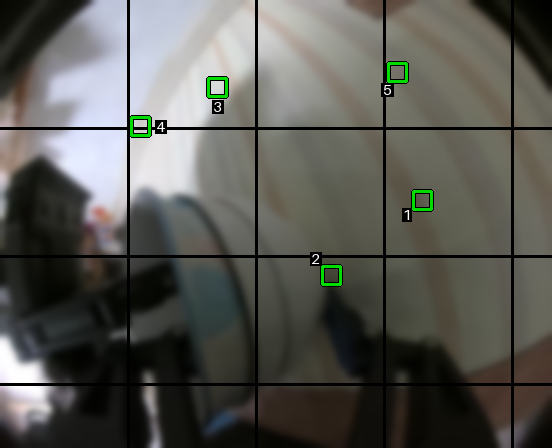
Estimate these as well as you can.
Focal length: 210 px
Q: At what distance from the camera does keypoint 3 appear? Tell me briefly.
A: The depth of keypoint 3 is 0.179 m.
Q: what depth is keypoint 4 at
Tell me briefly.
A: Keypoint 4 lies at roughly 0.328 m from the camera.
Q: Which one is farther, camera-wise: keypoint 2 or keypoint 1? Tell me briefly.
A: Given keypoint 2 and keypoint 1, the farther one from the lens is keypoint 2.
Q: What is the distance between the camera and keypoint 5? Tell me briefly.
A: The camera is separated from keypoint 5 by 0.073 m.
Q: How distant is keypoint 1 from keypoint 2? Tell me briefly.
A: The actual distance between keypoint 2 and keypoint 1 is close to 0.060 m.
